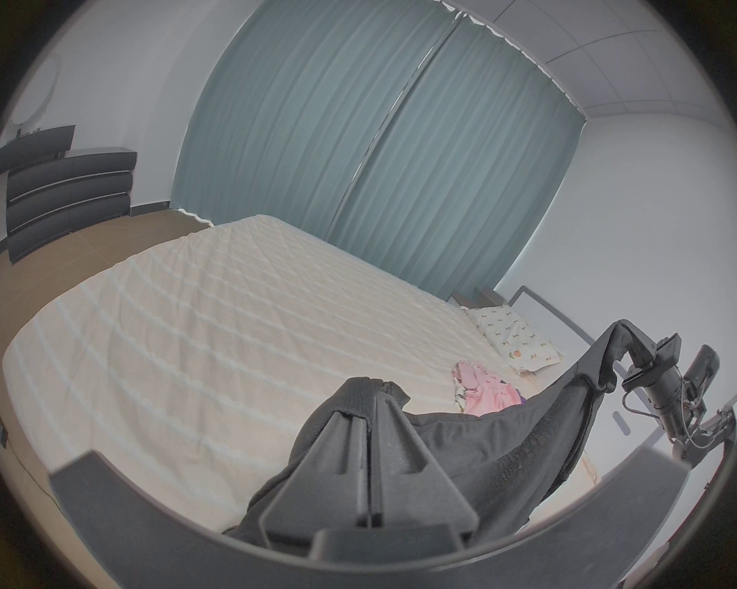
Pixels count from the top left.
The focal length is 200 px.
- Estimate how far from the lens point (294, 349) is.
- Roughly 44.7 cm from the viewpoint.
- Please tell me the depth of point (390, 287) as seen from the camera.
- About 115.1 cm from the camera.
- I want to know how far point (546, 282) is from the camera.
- It's 124.4 cm away.
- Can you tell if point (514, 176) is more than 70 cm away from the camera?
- yes
